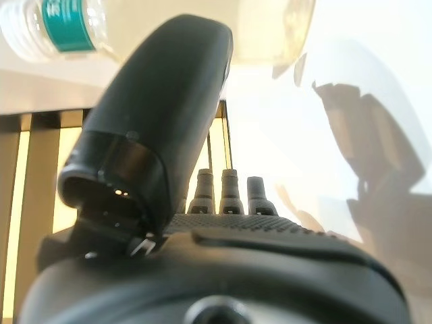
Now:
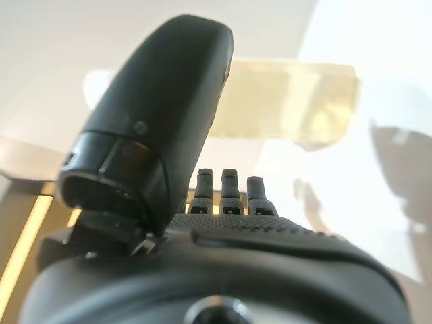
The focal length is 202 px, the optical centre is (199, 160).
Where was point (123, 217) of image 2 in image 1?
on the gripper
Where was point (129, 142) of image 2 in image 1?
on the gripper
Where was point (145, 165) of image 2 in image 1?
on the gripper
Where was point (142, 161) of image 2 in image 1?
on the gripper
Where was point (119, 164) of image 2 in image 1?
on the gripper
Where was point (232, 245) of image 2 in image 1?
on the gripper
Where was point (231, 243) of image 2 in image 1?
on the gripper
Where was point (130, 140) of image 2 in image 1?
on the gripper
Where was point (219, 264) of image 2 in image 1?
on the gripper
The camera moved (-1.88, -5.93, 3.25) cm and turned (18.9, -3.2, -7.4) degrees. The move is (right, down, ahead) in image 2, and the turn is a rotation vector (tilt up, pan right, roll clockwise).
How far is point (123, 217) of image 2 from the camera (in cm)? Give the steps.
Same point in image 1: it moves with the camera, so can't triangulate
Depth by eye ≈ 5.8 cm
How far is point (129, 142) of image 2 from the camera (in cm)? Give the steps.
Same point in image 1: it moves with the camera, so can't triangulate
Depth by eye ≈ 5.4 cm
